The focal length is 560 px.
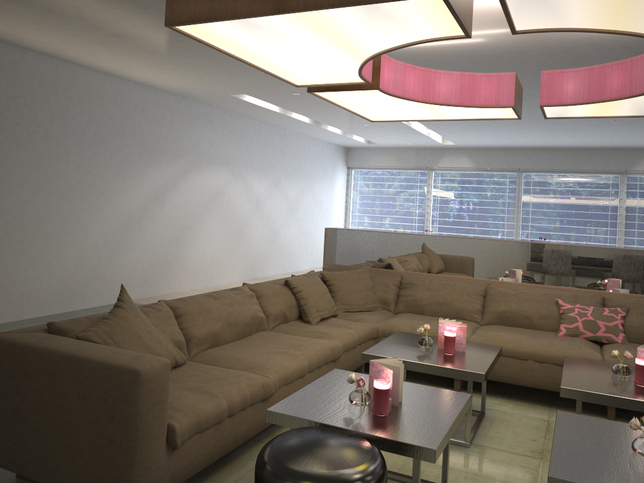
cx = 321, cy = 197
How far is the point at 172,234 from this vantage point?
277 inches

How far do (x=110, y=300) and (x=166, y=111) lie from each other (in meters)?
2.35

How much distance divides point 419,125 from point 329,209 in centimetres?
305

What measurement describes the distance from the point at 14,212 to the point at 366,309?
3.31 meters

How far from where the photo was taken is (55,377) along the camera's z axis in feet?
6.60

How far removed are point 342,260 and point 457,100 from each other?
197 cm

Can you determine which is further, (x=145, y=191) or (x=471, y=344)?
(x=145, y=191)

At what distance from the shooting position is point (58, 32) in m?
4.52

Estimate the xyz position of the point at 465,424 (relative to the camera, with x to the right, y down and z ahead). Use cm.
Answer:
(82, 130, 317)

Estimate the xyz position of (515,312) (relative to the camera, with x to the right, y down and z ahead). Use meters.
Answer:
(1.39, 0.83, 4.00)

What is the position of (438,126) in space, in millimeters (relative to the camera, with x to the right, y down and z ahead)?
(1764, -1074, 8406)

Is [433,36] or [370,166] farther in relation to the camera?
[370,166]

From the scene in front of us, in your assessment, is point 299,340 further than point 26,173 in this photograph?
No

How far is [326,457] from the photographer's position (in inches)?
66.2

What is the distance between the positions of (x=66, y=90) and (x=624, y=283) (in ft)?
17.2

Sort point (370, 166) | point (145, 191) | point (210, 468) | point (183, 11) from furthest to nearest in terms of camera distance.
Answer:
point (370, 166) > point (145, 191) > point (210, 468) > point (183, 11)

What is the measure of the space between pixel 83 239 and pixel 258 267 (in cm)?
355

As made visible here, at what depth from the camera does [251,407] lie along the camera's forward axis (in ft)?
8.20

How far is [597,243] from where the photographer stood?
999 centimetres

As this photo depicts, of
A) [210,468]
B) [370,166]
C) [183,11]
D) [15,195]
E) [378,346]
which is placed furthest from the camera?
[370,166]

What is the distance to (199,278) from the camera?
7562mm

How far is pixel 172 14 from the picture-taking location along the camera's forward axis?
2.24 metres

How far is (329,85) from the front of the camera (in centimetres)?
318
